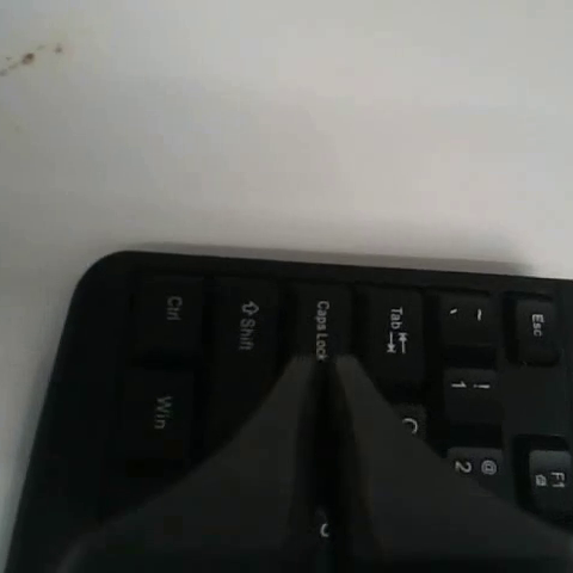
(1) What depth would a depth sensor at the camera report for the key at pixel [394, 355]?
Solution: About 14.8 centimeters
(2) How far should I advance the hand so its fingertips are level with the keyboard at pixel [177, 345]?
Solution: About 2.6 centimeters
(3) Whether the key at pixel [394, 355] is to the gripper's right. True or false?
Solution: True
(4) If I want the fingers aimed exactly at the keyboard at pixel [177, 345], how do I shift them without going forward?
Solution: 3.5 centimeters left and 0.5 centimeters up
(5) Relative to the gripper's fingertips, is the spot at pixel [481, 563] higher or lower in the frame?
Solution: Lower
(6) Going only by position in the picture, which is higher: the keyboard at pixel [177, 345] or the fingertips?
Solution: The keyboard at pixel [177, 345]
